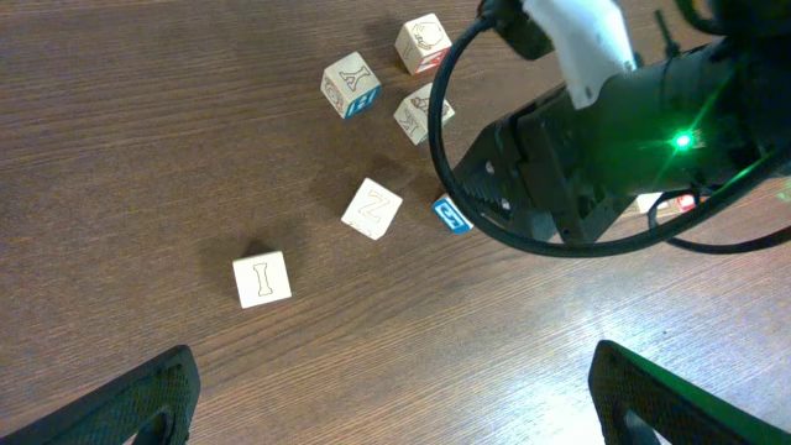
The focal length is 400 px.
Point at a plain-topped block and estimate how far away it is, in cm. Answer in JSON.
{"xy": [424, 42], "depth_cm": 31.0}
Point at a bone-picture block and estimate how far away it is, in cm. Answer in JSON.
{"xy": [260, 271], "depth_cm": 25.0}
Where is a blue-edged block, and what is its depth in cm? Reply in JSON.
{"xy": [440, 205], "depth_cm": 30.6}
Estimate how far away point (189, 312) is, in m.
0.263
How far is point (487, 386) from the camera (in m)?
0.306
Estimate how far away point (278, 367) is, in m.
0.271
